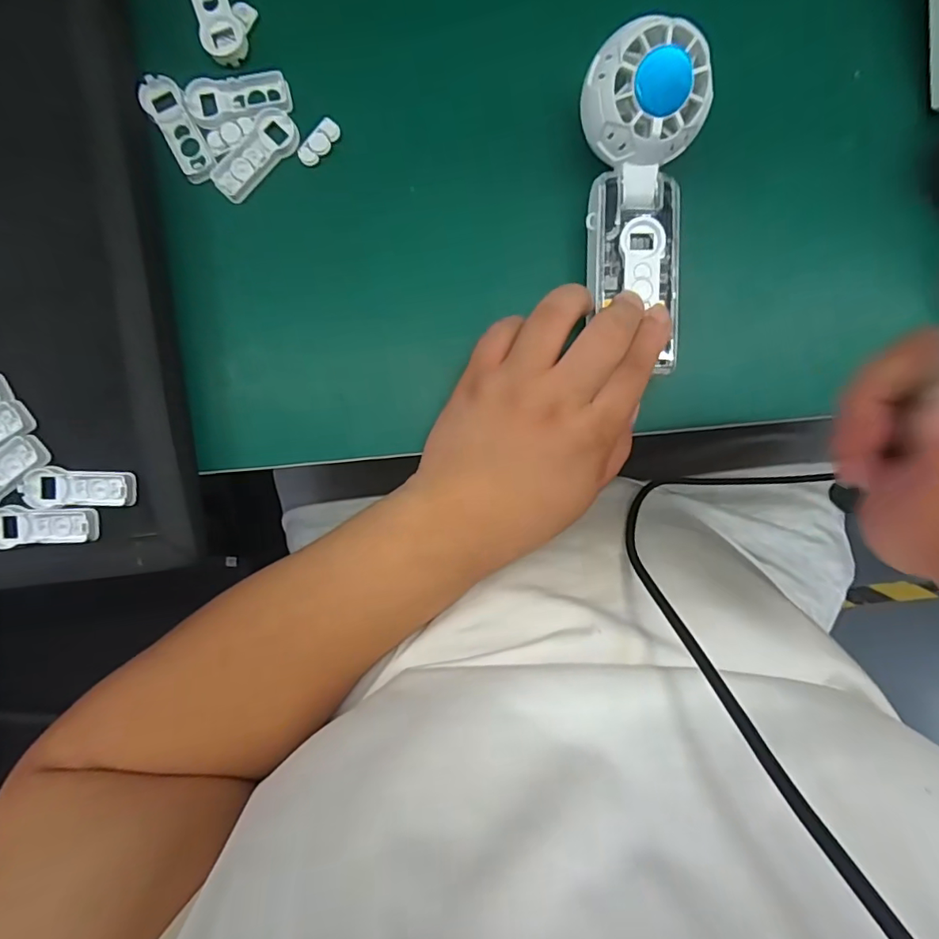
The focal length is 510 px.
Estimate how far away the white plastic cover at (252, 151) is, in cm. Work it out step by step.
Opposite edges: (218, 190), (291, 118)
True size ≈ 5.8 cm
Size in the image = √((291 − 218)² + (190 − 118)²) = 103 px
Depth = focal length × true size ÷ size in the image = 510 × 5.8 ÷ 103 = 28.7 cm
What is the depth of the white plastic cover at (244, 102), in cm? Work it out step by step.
Opposite edges: (186, 106), (289, 89)
True size ≈ 5.9 cm
Size in the image = √((289 − 186)² + (106 − 89)²) = 104 px
Depth = focal length × true size ÷ size in the image = 510 × 5.9 ÷ 104 = 28.9 cm
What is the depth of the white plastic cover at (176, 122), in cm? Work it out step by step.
Opposite edges: (145, 75), (209, 178)
True size ≈ 6.7 cm
Size in the image = √((209 − 145)² + (178 − 75)²) = 121 px
Depth = focal length × true size ÷ size in the image = 510 × 6.7 ÷ 121 = 28.2 cm
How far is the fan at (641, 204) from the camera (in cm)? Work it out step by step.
Opposite edges: (704, 36), (656, 370)
True size ≈ 18.0 cm
Size in the image = √((704 − 656)² + (370 − 36)²) = 337 px
Depth = focal length × true size ÷ size in the image = 510 × 18.0 ÷ 337 = 27.2 cm
